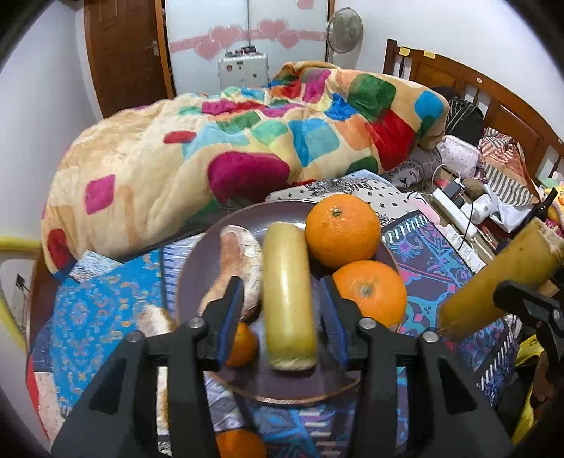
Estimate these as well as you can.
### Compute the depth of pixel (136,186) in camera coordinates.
It's 34.7 centimetres away.

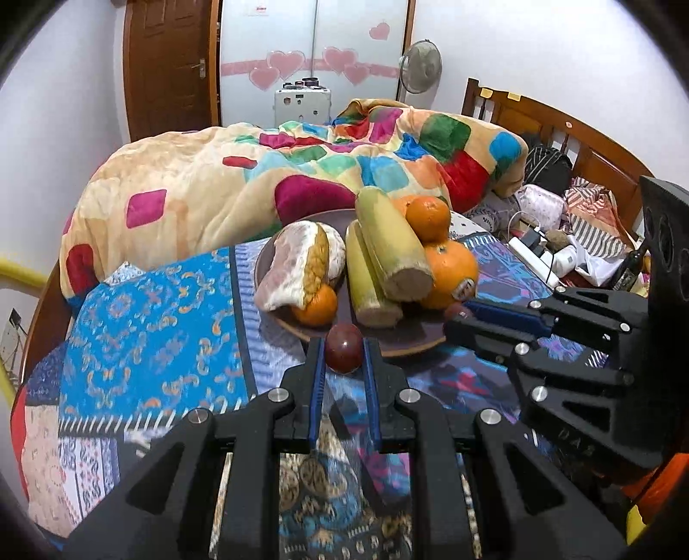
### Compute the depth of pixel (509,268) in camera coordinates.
It's 26.3 centimetres away.

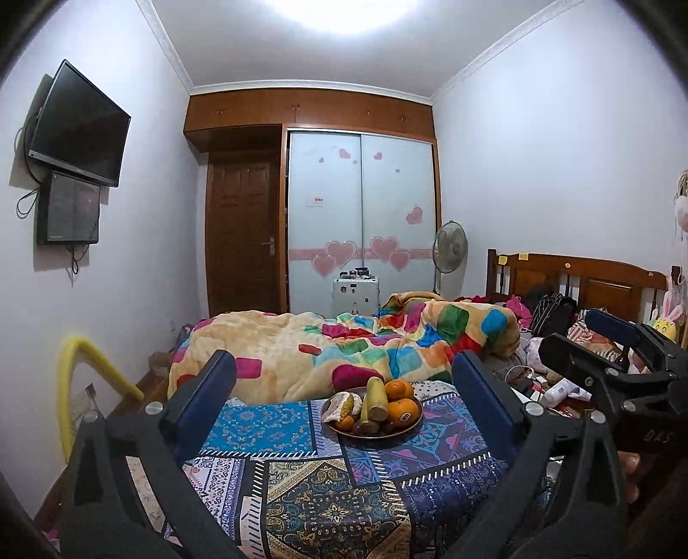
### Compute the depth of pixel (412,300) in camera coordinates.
It's 127.3 centimetres away.

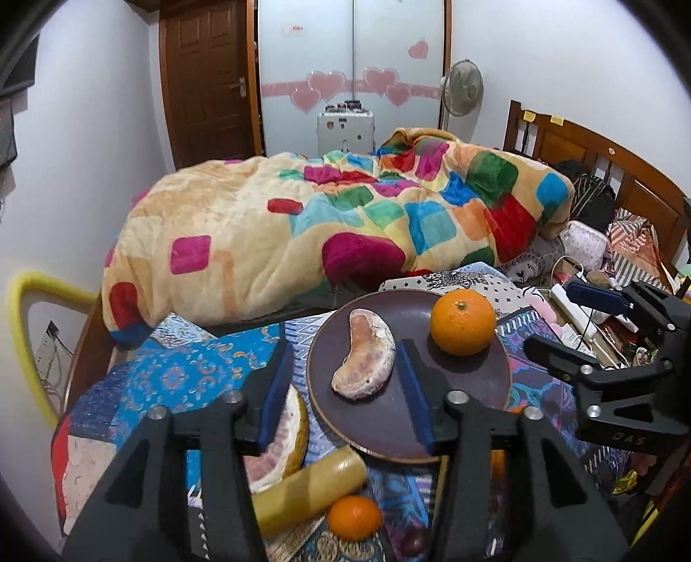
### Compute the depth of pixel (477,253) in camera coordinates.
It's 51.9 centimetres away.

